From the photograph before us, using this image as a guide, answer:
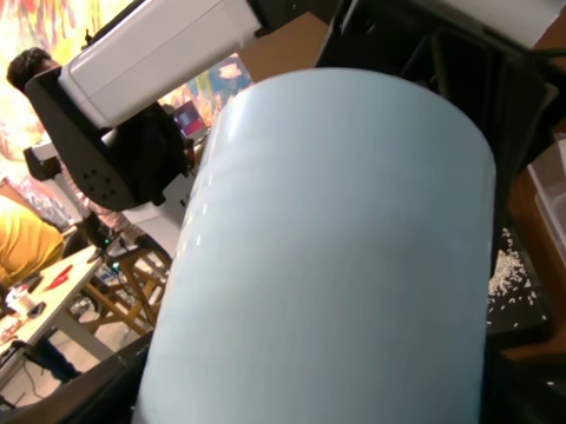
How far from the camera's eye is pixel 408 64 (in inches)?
5.12

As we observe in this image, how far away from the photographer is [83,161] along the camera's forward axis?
348 millimetres

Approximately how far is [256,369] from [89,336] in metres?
1.657

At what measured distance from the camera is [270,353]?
0.205ft

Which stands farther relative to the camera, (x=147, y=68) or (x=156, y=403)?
(x=147, y=68)

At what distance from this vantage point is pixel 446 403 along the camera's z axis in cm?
6.5

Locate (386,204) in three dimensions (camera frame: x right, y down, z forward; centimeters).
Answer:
(1.9, -0.1, 7.0)

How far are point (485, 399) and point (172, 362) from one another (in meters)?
0.061

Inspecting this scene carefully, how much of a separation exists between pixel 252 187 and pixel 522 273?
54.5 cm

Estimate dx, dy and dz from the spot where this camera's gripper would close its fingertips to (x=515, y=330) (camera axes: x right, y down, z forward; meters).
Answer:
(0.274, 0.108, 0.346)

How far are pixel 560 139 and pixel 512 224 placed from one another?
0.463 ft

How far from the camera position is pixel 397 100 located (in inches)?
3.03

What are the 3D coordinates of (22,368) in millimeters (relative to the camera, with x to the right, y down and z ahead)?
(-857, 517, 1305)

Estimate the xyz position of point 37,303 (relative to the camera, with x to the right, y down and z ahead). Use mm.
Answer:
(-922, 345, 1484)

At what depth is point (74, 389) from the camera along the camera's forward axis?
0.066 metres

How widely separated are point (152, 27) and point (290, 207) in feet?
0.806

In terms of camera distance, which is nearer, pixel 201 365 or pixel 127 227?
pixel 201 365

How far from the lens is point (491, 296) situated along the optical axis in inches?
19.63

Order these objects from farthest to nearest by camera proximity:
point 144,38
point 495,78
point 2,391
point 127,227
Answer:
point 127,227, point 2,391, point 144,38, point 495,78

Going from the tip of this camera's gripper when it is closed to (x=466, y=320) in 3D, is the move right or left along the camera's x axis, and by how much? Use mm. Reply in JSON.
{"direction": "right", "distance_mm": 31}

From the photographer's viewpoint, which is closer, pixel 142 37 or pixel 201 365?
pixel 201 365

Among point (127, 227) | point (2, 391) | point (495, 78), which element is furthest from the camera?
point (127, 227)

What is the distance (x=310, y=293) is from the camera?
64mm

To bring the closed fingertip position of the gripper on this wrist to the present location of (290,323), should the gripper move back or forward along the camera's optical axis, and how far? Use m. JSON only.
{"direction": "back", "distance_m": 0.031}

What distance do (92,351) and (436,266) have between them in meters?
1.677

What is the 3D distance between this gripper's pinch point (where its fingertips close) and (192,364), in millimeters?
35

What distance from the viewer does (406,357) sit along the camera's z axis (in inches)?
2.48
